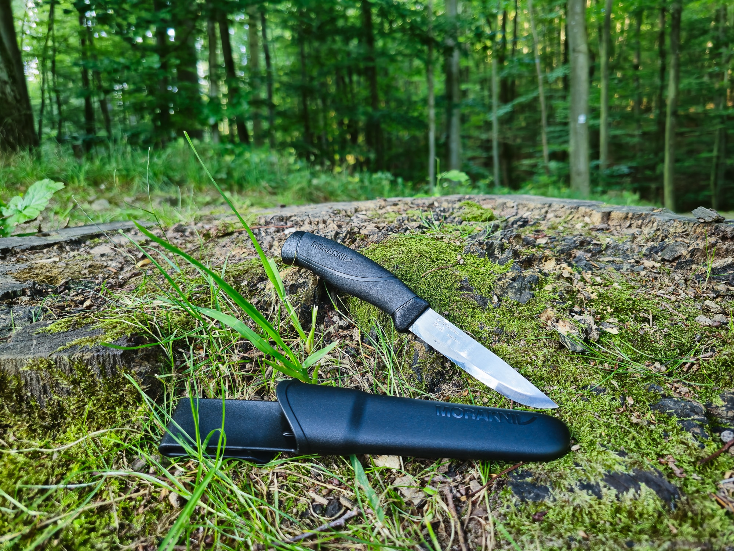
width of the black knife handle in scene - 0.026 m
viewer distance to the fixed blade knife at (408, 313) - 0.278 m
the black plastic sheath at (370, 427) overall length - 0.193 m
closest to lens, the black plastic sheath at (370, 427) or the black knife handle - the black plastic sheath
